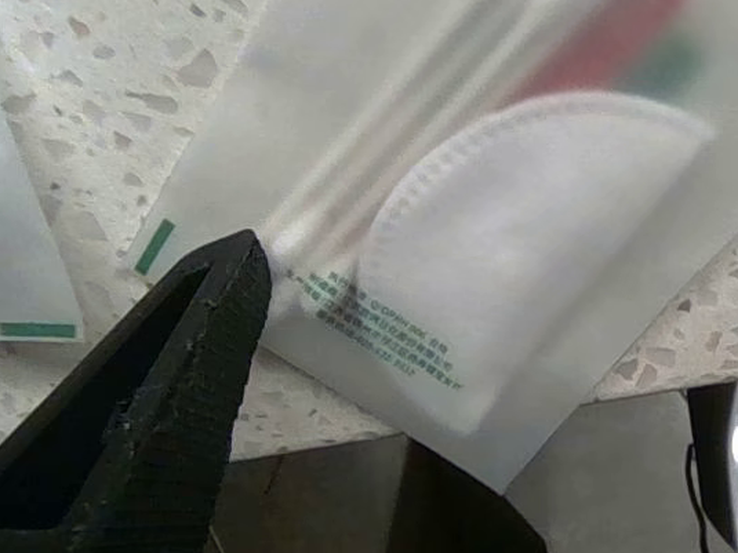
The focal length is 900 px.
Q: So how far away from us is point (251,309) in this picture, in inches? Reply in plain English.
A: Along the camera's viewing axis, point (251,309) is 4.7 in out.
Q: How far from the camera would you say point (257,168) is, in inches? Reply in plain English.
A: Point (257,168) sits 5.0 in from the camera.
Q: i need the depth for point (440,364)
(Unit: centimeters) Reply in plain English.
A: The estimated depth of point (440,364) from the camera is 13.3 cm.
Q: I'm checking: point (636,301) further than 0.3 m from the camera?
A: Nope
